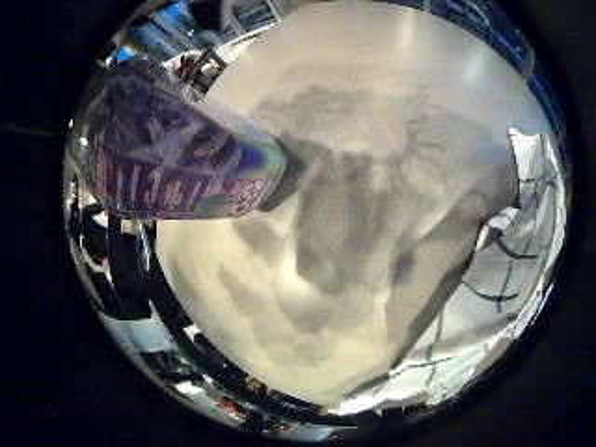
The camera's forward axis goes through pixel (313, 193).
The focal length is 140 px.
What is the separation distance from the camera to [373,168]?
0.106 metres

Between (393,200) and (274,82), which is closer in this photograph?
(393,200)

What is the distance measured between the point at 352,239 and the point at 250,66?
0.338 meters

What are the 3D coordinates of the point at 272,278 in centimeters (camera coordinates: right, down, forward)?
(-4.0, 8.2, 10.8)

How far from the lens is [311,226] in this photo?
11.0 cm

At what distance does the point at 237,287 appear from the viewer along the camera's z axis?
0.115 meters

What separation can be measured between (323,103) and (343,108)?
2.4 cm

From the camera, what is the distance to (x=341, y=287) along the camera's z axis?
0.093m

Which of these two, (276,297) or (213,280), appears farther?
(213,280)

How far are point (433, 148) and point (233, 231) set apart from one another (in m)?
0.206

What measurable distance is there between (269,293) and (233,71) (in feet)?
1.321

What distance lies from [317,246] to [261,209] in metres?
0.062

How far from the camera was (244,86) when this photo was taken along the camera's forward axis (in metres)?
0.185

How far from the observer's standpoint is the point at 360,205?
4.07 inches

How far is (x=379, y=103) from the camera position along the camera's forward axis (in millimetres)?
116

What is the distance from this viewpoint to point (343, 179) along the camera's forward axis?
111mm

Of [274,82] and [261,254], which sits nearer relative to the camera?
[261,254]

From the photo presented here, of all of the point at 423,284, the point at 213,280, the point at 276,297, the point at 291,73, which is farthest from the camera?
the point at 291,73

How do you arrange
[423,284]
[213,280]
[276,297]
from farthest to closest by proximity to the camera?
[213,280] > [276,297] > [423,284]

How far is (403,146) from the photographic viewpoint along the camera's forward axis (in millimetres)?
103

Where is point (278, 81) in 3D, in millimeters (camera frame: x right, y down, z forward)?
(-54, -146, 161)

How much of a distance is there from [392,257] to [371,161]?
7.6 cm

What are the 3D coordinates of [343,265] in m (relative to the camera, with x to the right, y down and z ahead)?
(0.020, 0.060, 0.097)
